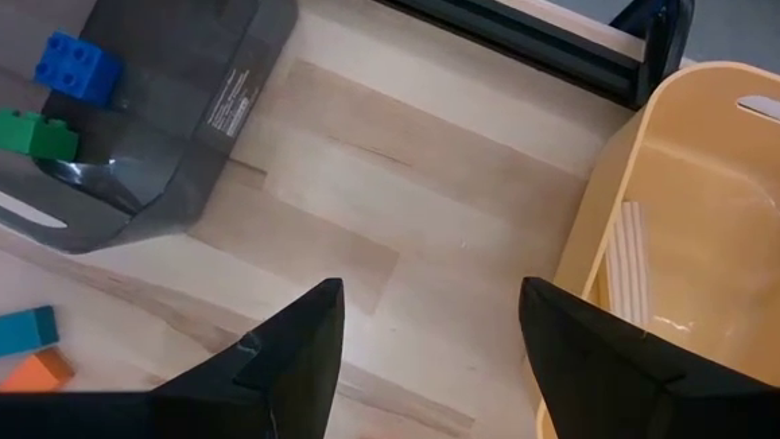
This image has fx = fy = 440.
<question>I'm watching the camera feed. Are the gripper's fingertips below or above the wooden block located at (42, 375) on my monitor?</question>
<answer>above</answer>
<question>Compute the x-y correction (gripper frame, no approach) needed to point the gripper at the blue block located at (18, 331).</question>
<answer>left: 24 cm; down: 10 cm</answer>
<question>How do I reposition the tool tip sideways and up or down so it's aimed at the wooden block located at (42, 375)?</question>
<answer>left: 23 cm; down: 12 cm</answer>
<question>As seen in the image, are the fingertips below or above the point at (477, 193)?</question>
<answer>below</answer>
